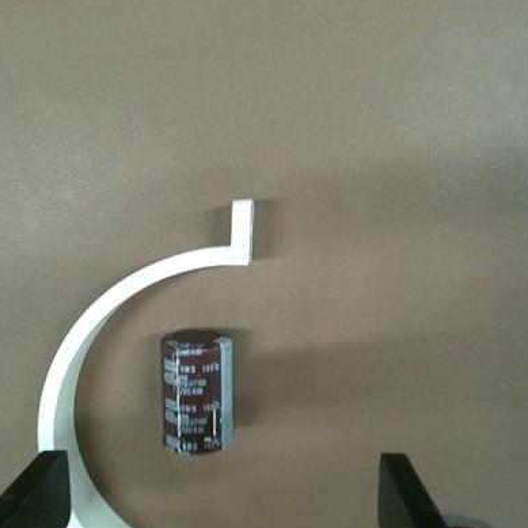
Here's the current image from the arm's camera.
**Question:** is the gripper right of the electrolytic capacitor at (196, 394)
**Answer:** yes

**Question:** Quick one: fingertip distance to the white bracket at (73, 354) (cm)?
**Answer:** 8.5 cm

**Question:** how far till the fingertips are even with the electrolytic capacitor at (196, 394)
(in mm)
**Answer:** 45 mm

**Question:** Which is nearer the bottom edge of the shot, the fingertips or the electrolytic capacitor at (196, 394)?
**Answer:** the fingertips

